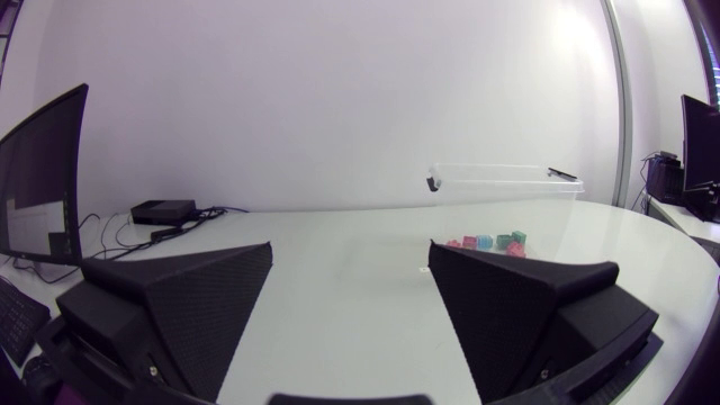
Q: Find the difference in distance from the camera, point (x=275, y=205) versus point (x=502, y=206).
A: Something like 18.9 inches.
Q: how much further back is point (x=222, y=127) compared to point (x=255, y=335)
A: Something like 18.3 inches.
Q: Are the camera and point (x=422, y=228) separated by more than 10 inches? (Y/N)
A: Y
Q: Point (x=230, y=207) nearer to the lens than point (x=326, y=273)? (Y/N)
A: N
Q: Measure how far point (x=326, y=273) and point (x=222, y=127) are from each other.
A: Roughly 23.3 inches in a straight line.
